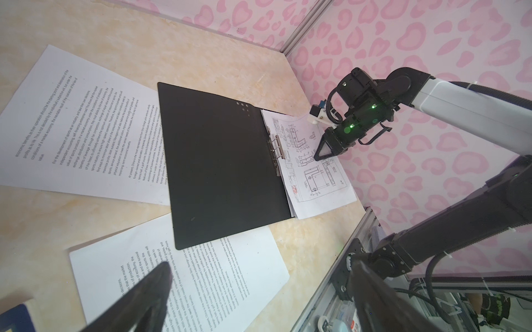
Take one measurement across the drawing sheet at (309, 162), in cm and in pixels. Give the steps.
True size ≈ 30.9 cm
Edge pixels: (293, 116), (327, 211)
Size in the image = √((327 − 293)² + (211 − 116)²) = 101 px
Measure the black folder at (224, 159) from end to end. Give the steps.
True size ≈ 30.9 cm
Edge pixels: (217, 95), (233, 234)
Size in the image = √((233 − 217)² + (234 − 95)²) = 140 px
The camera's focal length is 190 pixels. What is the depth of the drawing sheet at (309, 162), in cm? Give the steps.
Depth = focal length × true size / size in the image = 190 × 30.9 / 101 = 58.1 cm
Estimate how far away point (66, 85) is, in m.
0.281
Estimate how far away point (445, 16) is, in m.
0.525
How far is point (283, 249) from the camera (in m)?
0.409
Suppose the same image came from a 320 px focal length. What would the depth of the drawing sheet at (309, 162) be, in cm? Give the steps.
Depth = focal length × true size / size in the image = 320 × 30.9 / 101 = 97.9 cm
